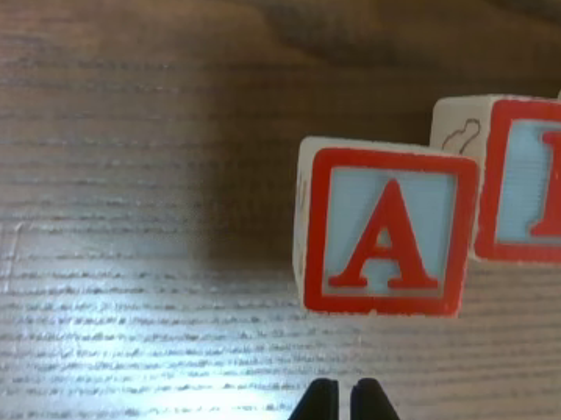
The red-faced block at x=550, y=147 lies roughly 61 millimeters from the fingertips.
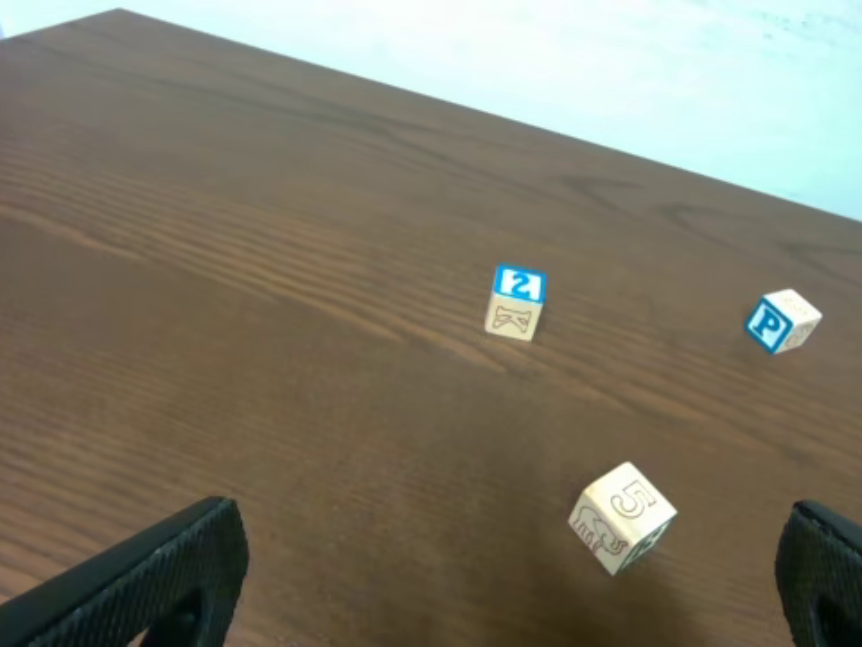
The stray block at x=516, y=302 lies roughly 239 millimeters from the fingertips.
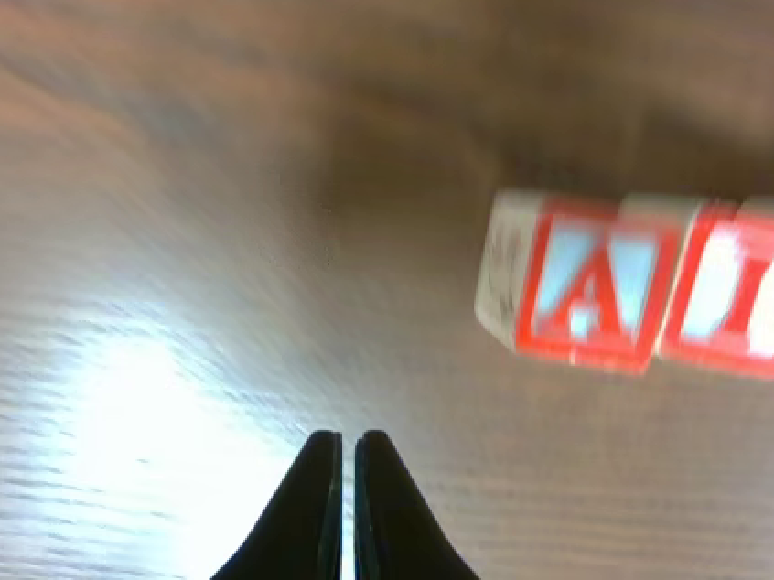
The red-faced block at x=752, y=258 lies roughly 88 millimeters from the fingertips.
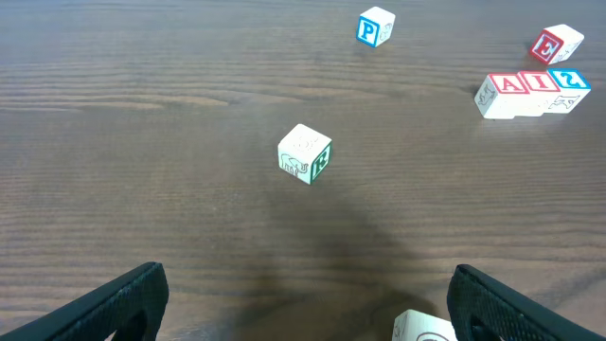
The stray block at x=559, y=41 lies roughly 403 millimeters from the fingertips.
